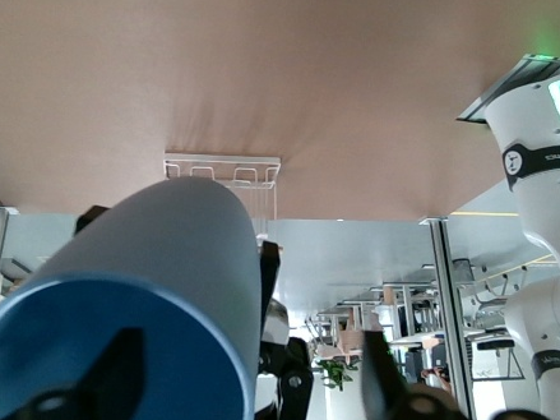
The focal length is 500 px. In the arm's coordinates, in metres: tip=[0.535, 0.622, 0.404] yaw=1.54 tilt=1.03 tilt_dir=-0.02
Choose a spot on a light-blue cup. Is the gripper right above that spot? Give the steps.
Light-blue cup: pixel (167, 267)
Where the gripper would land: (256, 350)
Offset right in the picture ≈ -0.023 m
Offset up in the picture ≈ 0.031 m
Picture right, in the arm's axes = (cos(yaw), sin(yaw)) = (cos(1.54), sin(1.54)) = (0.031, 1.000)
Picture up, in the arm's axes = (-sin(yaw), cos(yaw)) = (-1.000, 0.031)
Move = offset right × picture right + offset up × picture up = -0.023 × (0.031, 1.000) + 0.031 × (-1.000, 0.031) = (-0.032, -0.022) m
New position = tip + move = (0.535, 0.622) + (-0.032, -0.022) = (0.503, 0.600) m
Distance to move = √((-0.032)² + (-0.022)²) = 0.039 m
Lined up (within 0.02 m)? 0.039 ≥ 0.02, so no
